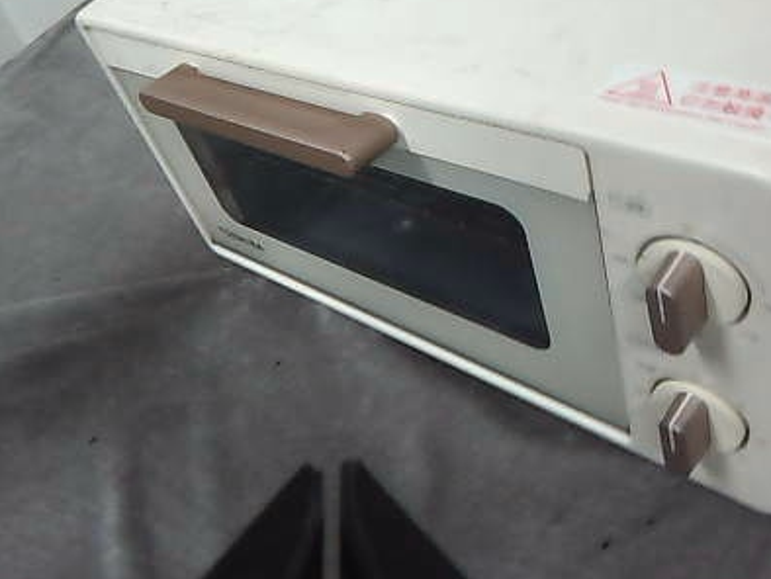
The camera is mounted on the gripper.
The distance separating the handle @ x=321, y=137 from the fingertips is 23.7 centimetres.
